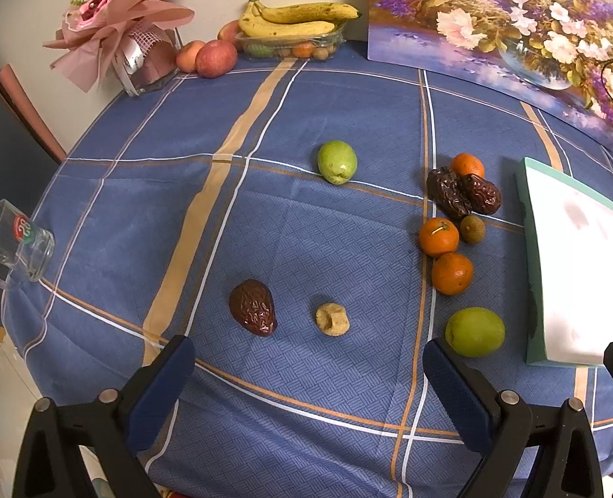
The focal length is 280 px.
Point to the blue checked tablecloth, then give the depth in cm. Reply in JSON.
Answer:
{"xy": [311, 237], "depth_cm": 23.6}

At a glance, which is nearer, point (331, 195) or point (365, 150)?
point (331, 195)

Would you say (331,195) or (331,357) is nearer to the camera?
(331,357)

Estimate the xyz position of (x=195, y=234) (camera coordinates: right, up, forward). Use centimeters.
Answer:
(-10.7, 1.5, 24.9)

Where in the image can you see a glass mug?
[18, 246]

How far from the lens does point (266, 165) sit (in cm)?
27.7

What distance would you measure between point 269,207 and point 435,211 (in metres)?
0.158

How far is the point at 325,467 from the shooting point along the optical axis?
15.3cm

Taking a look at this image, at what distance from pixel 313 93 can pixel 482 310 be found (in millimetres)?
326

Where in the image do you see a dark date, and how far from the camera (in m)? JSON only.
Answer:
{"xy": [252, 307], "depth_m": 0.191}

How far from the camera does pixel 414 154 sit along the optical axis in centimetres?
27.0

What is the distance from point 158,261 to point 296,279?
0.456 feet

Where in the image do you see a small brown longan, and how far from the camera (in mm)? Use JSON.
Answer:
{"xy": [472, 228], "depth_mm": 208}

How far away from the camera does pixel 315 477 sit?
0.149 m

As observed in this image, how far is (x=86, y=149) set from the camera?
35.8 cm

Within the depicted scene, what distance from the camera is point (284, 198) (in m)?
0.256

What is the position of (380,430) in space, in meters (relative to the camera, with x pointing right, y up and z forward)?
(0.054, -0.132, 0.163)

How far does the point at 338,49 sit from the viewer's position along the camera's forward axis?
397 millimetres

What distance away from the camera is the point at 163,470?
0.152 meters

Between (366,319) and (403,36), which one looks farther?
(403,36)

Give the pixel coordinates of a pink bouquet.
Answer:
(118, 27)

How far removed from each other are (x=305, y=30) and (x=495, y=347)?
18.81 inches
